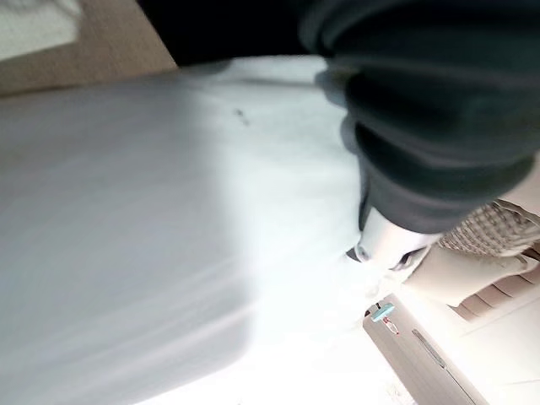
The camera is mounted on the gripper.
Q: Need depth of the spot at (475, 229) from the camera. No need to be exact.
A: Its depth is about 97 centimeters.
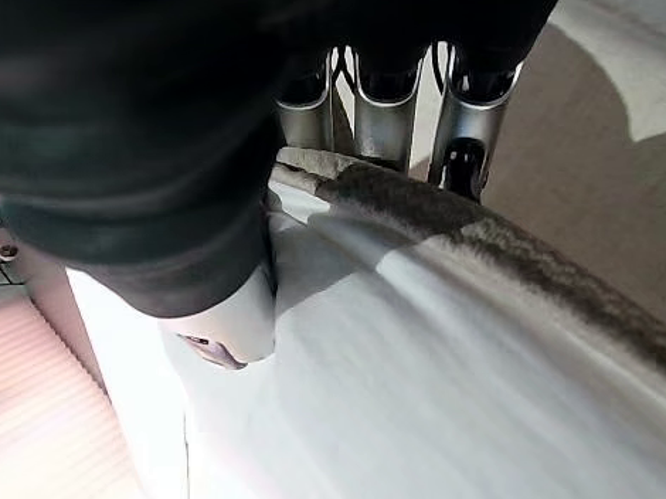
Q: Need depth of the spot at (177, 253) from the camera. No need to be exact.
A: Its depth is about 9 centimeters.
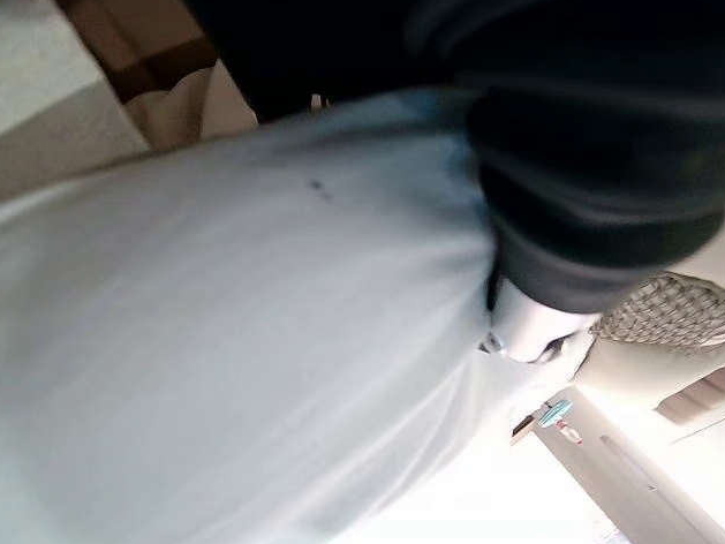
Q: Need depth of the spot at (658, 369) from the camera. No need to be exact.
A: Its depth is about 105 centimeters.
